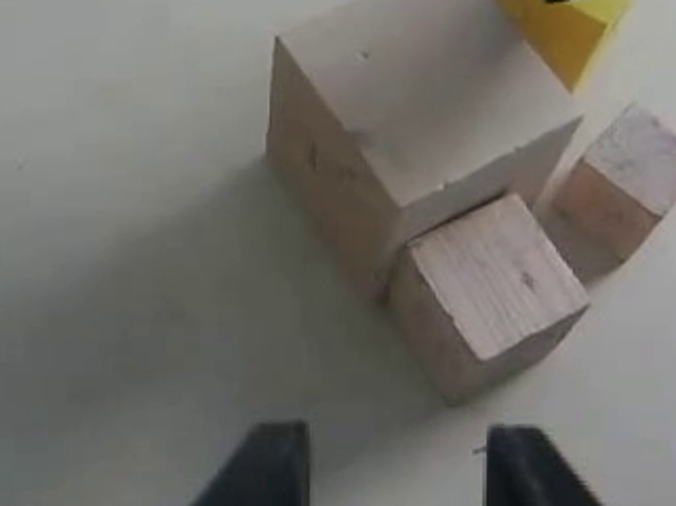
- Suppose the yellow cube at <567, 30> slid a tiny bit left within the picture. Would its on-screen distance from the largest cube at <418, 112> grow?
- no
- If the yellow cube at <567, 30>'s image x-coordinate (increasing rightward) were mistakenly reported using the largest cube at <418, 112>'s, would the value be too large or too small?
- too small
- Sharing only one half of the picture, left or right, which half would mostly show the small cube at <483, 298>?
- right
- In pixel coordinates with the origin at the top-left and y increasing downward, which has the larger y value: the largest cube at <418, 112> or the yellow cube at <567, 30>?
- the largest cube
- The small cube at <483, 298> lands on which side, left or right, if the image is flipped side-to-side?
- left
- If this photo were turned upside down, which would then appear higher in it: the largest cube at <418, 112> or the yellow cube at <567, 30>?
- the largest cube
